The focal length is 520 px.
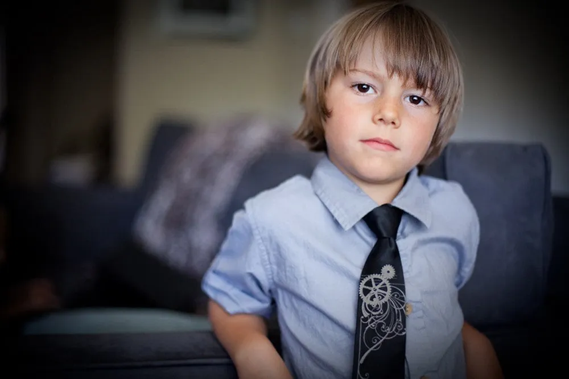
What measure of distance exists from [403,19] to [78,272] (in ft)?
4.19

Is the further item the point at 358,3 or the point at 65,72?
the point at 65,72

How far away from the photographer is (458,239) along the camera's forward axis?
0.77m

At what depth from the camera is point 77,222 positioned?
6.00 ft

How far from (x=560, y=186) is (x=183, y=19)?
7.82ft

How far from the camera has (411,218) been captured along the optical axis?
746 mm

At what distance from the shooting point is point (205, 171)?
1524 millimetres

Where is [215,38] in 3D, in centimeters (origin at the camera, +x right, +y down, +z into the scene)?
(-40, -87, 301)

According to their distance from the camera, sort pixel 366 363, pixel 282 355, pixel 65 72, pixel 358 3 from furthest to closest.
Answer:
pixel 65 72
pixel 358 3
pixel 282 355
pixel 366 363

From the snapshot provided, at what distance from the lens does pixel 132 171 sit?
10.2 ft

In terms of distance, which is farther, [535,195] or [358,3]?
[358,3]

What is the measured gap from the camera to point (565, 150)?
1.09m

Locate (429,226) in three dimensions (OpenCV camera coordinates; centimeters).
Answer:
(21, 5, 75)

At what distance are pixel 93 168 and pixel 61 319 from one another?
8.09ft

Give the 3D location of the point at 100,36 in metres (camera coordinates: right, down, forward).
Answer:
(-1.37, -1.14, 3.87)

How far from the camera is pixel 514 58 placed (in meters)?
1.26

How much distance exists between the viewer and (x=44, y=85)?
3.70 meters

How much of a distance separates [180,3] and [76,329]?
7.62 ft

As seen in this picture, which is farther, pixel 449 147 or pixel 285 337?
pixel 449 147

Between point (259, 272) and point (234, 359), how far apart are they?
119 millimetres

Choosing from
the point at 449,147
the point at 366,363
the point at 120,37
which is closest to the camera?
the point at 366,363

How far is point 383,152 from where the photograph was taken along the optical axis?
68cm

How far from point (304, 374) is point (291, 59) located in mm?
2201
